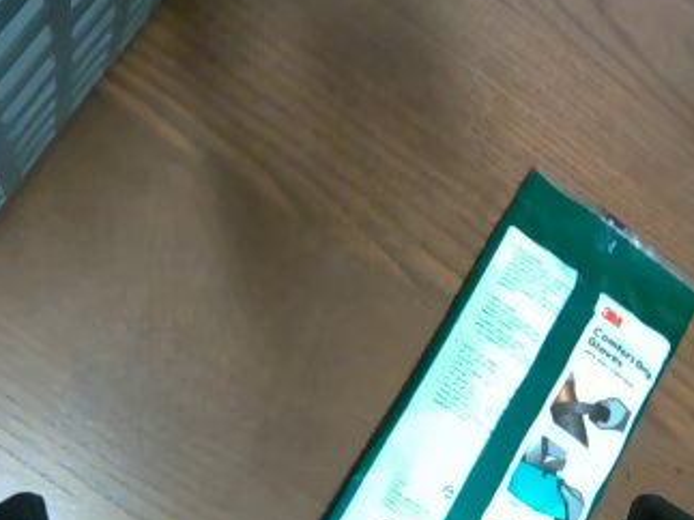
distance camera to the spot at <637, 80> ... 47.0 cm
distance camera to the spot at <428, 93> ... 42.3 cm
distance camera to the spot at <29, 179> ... 35.1 cm
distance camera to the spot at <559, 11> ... 46.0 cm
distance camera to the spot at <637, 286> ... 43.7 cm
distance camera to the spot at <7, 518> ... 8.2 cm
